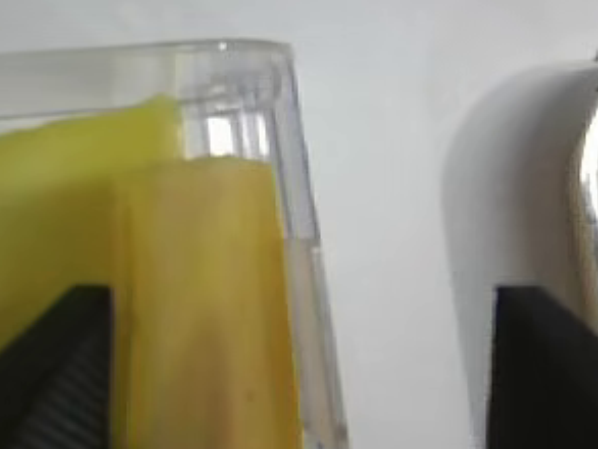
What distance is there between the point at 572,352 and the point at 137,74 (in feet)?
0.424

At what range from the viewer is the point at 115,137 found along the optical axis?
143 millimetres

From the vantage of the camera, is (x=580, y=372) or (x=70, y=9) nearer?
(x=580, y=372)

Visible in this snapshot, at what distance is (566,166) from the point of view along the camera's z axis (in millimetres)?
221

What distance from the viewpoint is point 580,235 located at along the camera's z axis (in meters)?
0.209

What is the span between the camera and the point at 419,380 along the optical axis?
0.217 m

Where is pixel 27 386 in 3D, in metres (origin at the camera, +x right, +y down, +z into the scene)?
(-0.025, 0.015, 0.093)

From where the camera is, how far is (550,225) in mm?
221

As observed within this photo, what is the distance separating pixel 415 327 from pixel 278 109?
55 mm

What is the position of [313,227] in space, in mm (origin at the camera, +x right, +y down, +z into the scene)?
(3, 1, 212)

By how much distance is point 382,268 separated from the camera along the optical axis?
0.705 ft

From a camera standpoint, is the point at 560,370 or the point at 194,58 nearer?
the point at 560,370

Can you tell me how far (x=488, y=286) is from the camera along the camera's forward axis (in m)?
0.219

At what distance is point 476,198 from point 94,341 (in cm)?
13.0

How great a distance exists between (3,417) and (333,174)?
132mm

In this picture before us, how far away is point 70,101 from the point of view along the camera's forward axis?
0.667ft

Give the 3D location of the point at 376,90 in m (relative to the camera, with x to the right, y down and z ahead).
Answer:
(0.017, -0.029, 0.214)

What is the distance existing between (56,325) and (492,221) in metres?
0.132

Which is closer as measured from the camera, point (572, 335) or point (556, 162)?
point (572, 335)

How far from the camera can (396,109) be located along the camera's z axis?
0.704 feet
